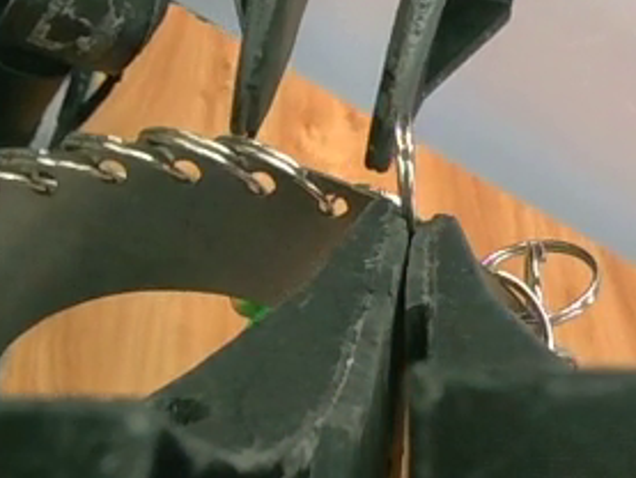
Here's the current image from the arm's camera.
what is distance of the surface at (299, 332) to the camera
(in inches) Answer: ~3.9 in.
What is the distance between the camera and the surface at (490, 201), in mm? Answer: ~841 mm.
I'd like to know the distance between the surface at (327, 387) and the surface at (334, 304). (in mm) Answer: ~22 mm.
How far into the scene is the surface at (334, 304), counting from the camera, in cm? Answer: ~10.6 cm.
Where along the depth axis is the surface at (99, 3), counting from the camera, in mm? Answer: ~459 mm.
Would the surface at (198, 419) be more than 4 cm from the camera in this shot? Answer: Yes.
